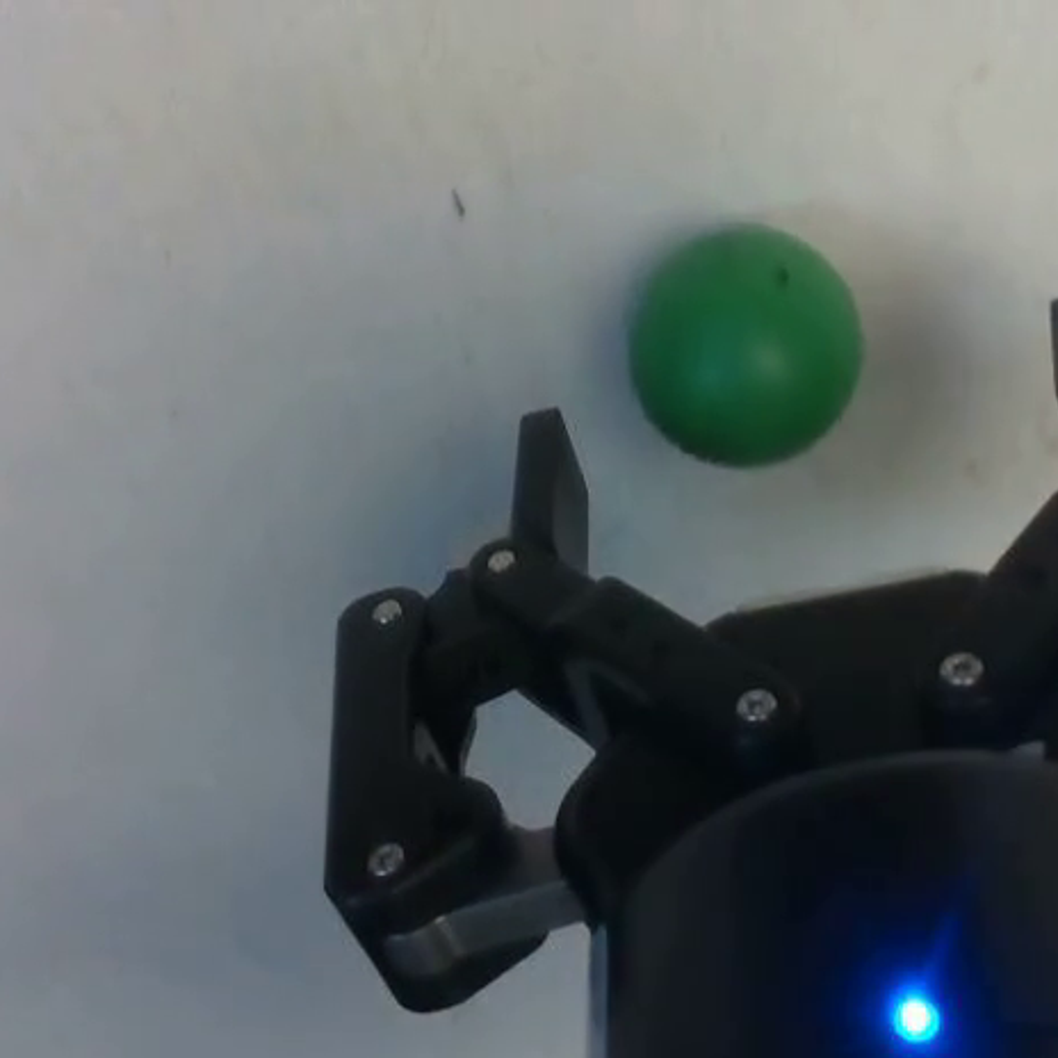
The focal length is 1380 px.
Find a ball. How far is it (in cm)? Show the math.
Location: (746, 343)
Edge pixels: (745, 224), (745, 466)
Size in pixels = 466 - 224 = 242 px
True size ≈ 4.3 cm
Depth = focal length × true size / size in pixels = 1380 × 4.3 / 242 = 24.5 cm
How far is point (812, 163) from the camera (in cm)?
26.1
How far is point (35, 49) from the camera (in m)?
0.247
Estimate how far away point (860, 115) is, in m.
0.255
